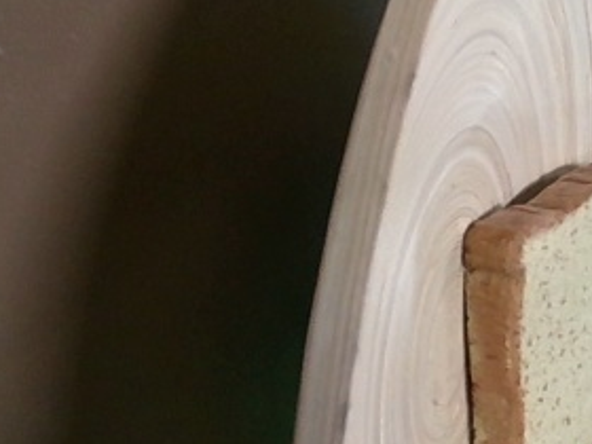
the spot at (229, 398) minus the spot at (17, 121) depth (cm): 7.0
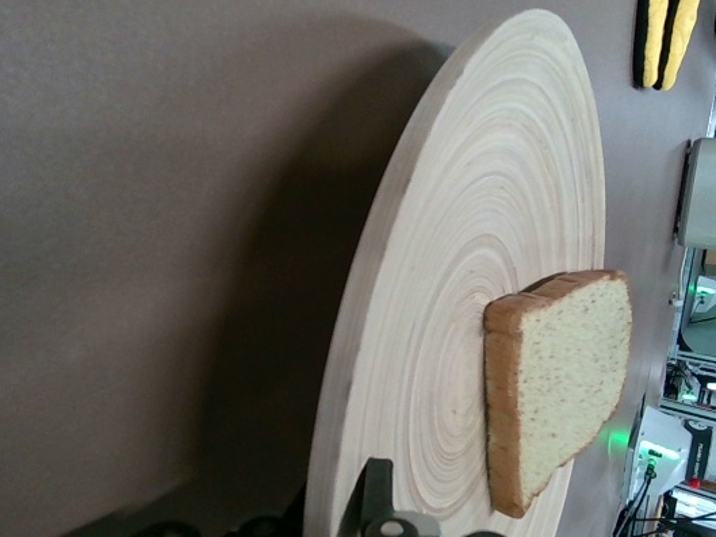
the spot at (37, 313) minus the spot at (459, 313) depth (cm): -12.6
